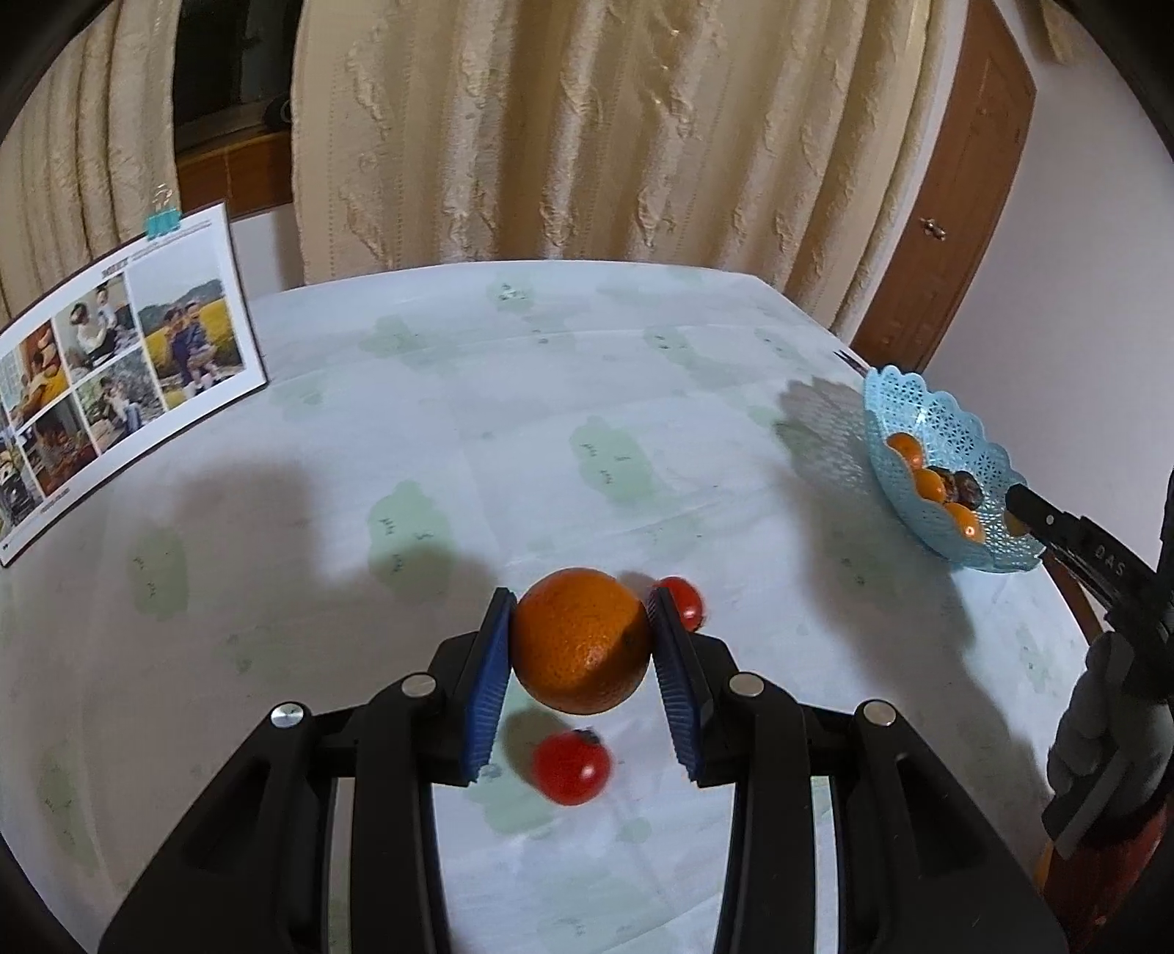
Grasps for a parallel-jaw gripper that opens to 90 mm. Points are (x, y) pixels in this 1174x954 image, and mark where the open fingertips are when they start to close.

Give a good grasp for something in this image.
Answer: [[533, 717], [604, 821]]

